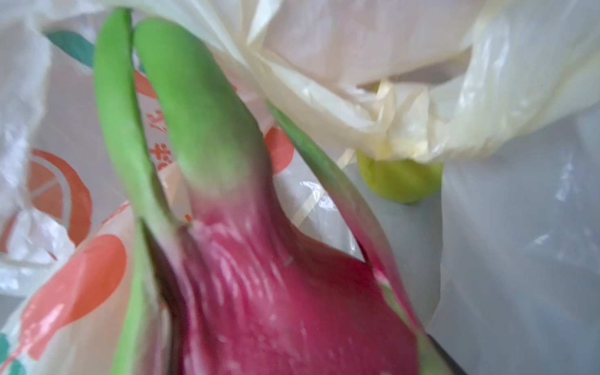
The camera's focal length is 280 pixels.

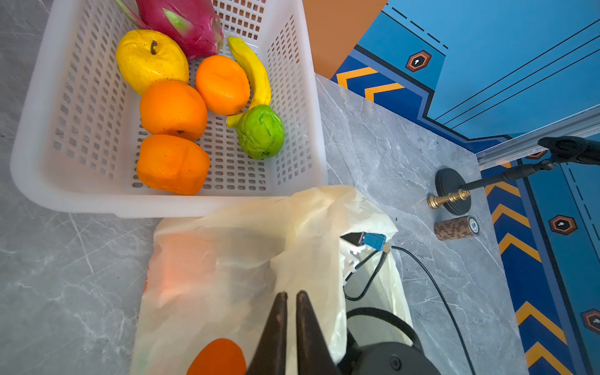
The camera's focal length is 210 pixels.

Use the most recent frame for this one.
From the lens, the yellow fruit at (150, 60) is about 241 millimeters away.
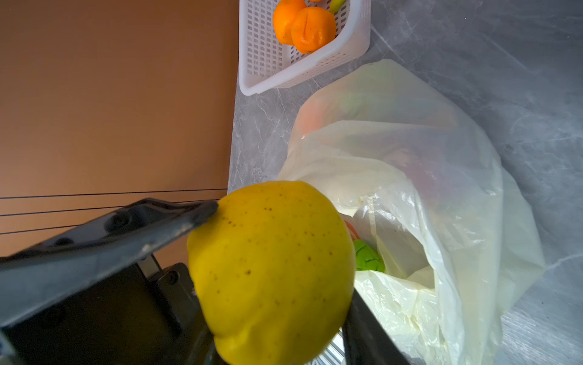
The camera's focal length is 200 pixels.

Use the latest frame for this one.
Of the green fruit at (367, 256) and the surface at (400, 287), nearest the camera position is the surface at (400, 287).
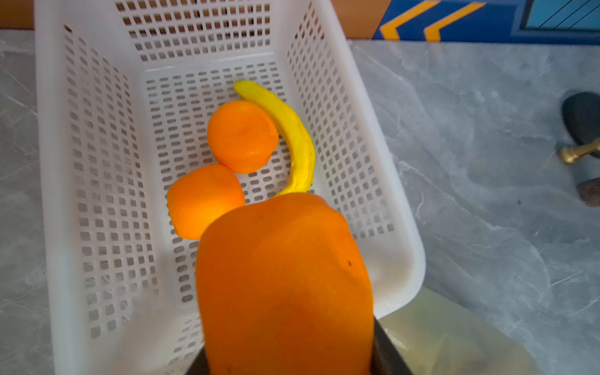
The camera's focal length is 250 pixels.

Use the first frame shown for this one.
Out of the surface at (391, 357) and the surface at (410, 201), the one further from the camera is the surface at (410, 201).
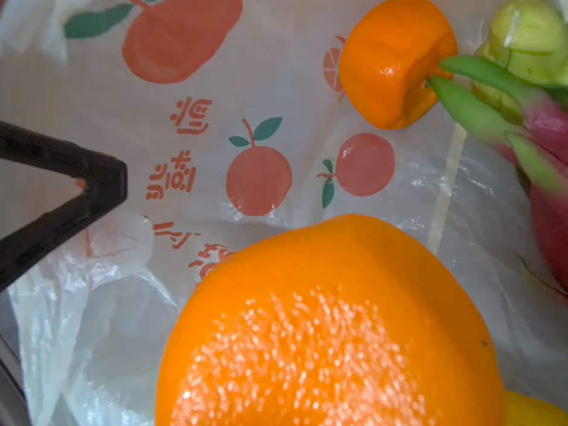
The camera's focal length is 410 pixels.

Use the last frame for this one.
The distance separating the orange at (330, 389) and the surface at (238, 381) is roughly 15 millimeters.
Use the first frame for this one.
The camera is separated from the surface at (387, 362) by 61 millimeters.
